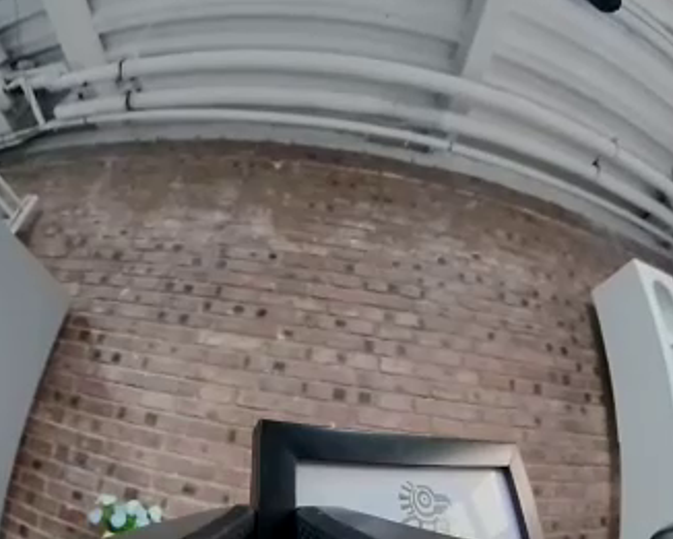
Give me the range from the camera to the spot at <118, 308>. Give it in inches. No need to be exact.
Its depth is about 36 inches.
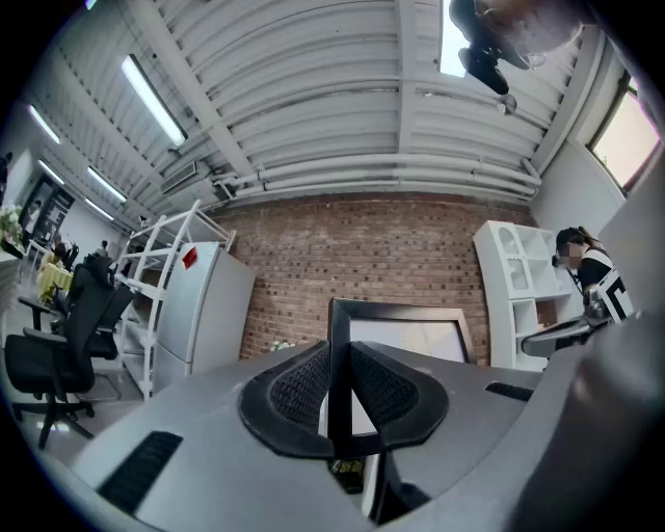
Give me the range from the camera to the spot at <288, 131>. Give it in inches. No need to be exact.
Its depth is about 53 inches.
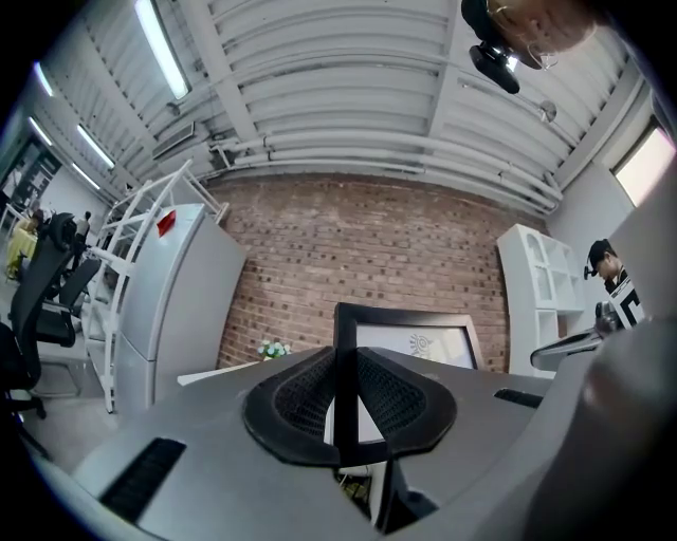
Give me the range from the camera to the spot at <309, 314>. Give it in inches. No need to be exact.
Its depth is about 40 inches.
